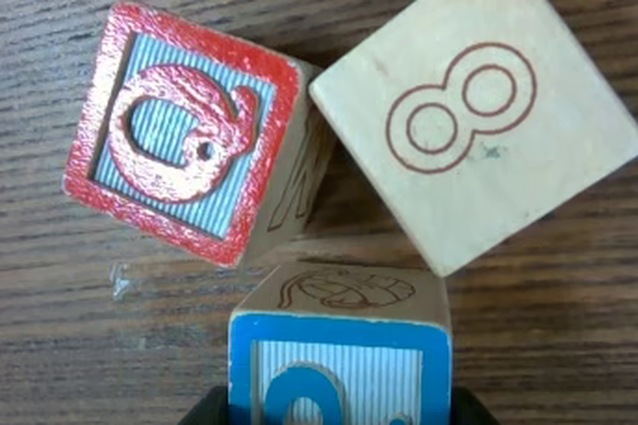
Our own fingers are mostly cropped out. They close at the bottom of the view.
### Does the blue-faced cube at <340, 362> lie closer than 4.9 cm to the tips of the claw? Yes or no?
yes

